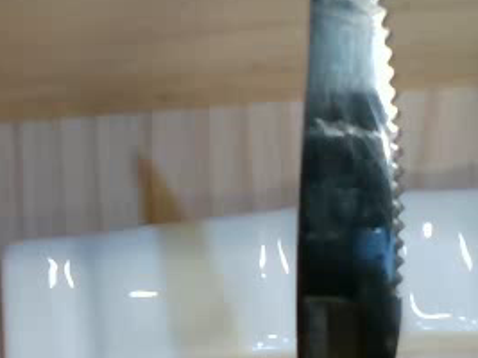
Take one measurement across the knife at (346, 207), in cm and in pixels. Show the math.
Physical size ≈ 1.5 cm
Edges: (299, 207), (400, 207)
Apparent size = 400 - 299 = 101 px
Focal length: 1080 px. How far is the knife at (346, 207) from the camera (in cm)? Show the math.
Depth = focal length × physical size / apparent size = 1080 × 1.5 / 101 = 16.0 cm
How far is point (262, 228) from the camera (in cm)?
30.4
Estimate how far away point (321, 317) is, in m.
0.165
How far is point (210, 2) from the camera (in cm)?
26.0
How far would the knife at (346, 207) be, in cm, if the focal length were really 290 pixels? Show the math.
Depth = focal length × physical size / apparent size = 290 × 1.5 / 101 = 4.3 cm
